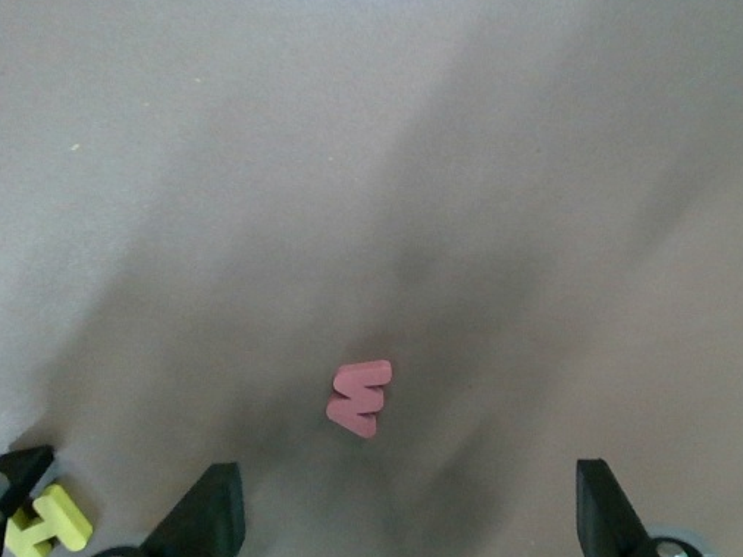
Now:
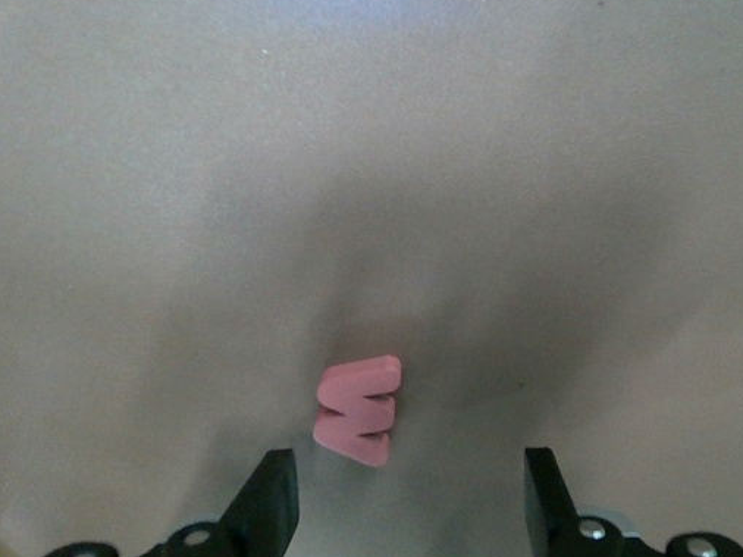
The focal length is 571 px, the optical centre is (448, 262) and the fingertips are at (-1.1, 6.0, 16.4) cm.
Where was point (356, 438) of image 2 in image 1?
[355, 416]
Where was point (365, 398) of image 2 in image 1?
[365, 387]
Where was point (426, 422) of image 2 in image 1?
[405, 408]
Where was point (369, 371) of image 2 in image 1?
[370, 369]
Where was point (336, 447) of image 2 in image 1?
[342, 422]
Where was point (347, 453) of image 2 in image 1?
[348, 426]
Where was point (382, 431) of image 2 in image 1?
[373, 412]
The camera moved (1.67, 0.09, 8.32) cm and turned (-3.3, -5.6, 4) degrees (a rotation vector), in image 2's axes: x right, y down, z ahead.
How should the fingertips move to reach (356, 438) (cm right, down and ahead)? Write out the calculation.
Same point in image 1: (355, 416)
Lens distortion: small
Corrected for the turn = (355, 416) rotated by (3.3, 5.6, -4) degrees = (422, 384)
Disparity in x = 422 - 356 = 66 px
Pixels from centre = 422 - 448 = -26 px
Depth = (focal length * move right - pixels from centre * move ahead) / disparity = (571 * 1.67 - (-26) * 8.32) / 66 = (953.57 - (-216.32)) / 66 = 1169.89 / 66 = 17.7 cm
Right of the camera = (x - centre x) * depth / focal length = (356 - 448) * 17.7 / 571 = -2.9 cm
Down from the camera = (y - centre y) * depth / focal length = (438 - 262) * 17.7 / 571 = 5.5 cm
Offset = (right, down, depth) - fingertips = (-2.9, 5.5, 17.7) - (-1.1, 6.0, 16.4) = (-1.8, -0.5, 1.3) cm
Between the fingers? maybe
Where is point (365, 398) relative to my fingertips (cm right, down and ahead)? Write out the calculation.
Same point in image 1: (365, 387)
Lens distortion: small
Corrected for the turn = (365, 387) rotated by (3.3, 5.6, -4) degrees = (430, 355)
Disparity in x = 430 - 365 = 65 px
Pixels from centre = 430 - 448 = -18 px
Depth = (focal length * move right - pixels from centre * move ahead) / disparity = (571 * 1.67 - (-18) * 8.32) / 65 = (953.57 - (-149.76)) / 65 = 1103.33 / 65 = 17.0 cm
Right of the camera = (x - centre x) * depth / focal length = (365 - 448) * 17.0 / 571 = -2.5 cm
Down from the camera = (y - centre y) * depth / focal length = (398 - 262) * 17.0 / 571 = 4.0 cm
Offset = (right, down, depth) - fingertips = (-2.5, 4.0, 17.0) - (-1.1, 6.0, 16.4) = (-1.4, -2.0, 0.6) cm
Between the fingers? no
